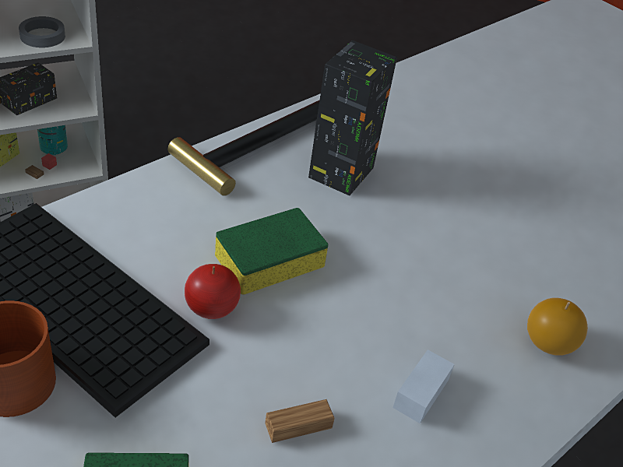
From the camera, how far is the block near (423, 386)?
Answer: It's 836 millimeters away.
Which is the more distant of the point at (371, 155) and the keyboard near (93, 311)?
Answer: That would be the point at (371, 155).
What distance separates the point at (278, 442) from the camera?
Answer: It's about 800 millimeters away.
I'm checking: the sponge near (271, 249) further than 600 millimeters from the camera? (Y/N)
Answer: Y
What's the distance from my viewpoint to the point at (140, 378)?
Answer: It's about 816 millimeters away.
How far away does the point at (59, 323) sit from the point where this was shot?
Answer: The camera is 855 millimeters from the point at (59, 323).
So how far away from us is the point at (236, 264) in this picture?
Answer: Close to 921 millimeters.
